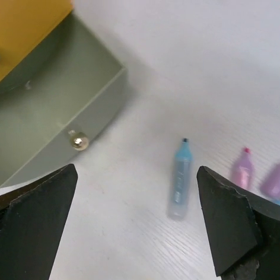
Operator: The purple block at (279,180) on the left side of the tool?
Robot: No
Operator: Is the pink pen at (242,168) left or right of the gripper, and by how much? Roughly is fine.
Robot: 0.12 meters to the right
Operator: Can you tell me the distance from the gripper's fingers to the brass knob at (79,141)? Roughly is fine.
Robot: 0.17 meters
Operator: How far must I push the gripper forward so the fingertips line up with the purple block at (279,180)? Roughly is fine.
Robot: 0.05 meters
Operator: How far past the fingertips, in the pointing direction, is the pink pen at (242,168)? Roughly is fine.
Robot: 0.07 meters
Operator: What's the sideways correction so the jaws line up with the blue pen at (180,178)? Roughly is fine.
Robot: 0.05 meters to the right
Operator: The blue pen at (180,178) is how far from the camera? Roughly is fine.
Robot: 0.30 meters
